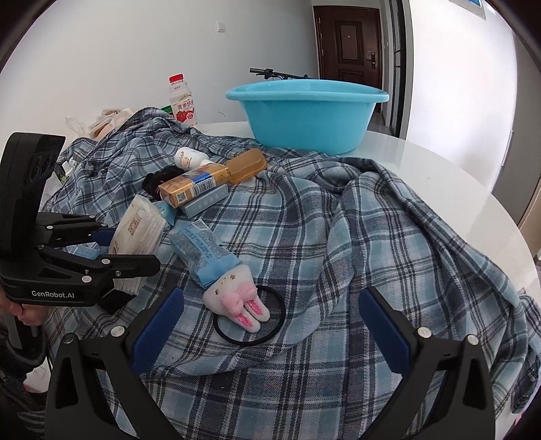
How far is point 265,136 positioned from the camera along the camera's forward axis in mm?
327

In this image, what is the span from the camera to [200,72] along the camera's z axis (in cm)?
94.4

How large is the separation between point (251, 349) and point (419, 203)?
0.670ft

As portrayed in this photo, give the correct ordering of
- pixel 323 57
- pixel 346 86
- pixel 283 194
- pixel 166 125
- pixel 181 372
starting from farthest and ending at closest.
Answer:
pixel 323 57
pixel 166 125
pixel 346 86
pixel 283 194
pixel 181 372

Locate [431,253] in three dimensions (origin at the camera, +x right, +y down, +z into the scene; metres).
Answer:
(0.154, 0.025, 0.153)

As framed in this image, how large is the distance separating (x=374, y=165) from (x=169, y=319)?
0.762ft

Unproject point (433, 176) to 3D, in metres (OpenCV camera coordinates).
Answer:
(0.294, -0.090, 0.277)

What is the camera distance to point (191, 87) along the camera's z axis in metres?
0.937

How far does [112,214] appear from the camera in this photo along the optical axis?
0.820 ft

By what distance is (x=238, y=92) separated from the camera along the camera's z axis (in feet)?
0.868

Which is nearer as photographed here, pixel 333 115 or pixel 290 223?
pixel 290 223

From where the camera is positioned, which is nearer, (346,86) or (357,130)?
(357,130)

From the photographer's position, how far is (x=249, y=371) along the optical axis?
0.122 metres

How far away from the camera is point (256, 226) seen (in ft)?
0.746

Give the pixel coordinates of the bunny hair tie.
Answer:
[242,301]

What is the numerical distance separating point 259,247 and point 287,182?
81 millimetres

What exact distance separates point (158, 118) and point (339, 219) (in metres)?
0.498

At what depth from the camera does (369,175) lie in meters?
0.204
